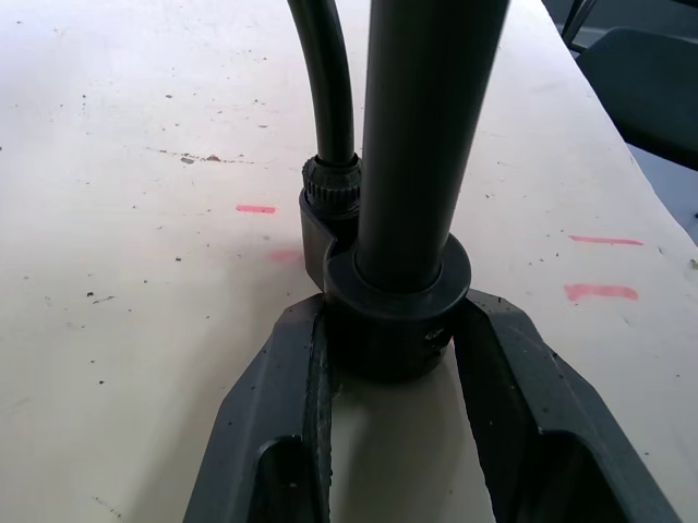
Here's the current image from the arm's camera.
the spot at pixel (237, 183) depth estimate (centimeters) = 13.4
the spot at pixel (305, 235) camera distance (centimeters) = 9.9
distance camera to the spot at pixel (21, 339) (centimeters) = 9.6
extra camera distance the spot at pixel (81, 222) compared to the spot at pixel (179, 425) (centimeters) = 3.2
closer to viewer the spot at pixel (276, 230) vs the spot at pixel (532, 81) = spot at pixel (276, 230)
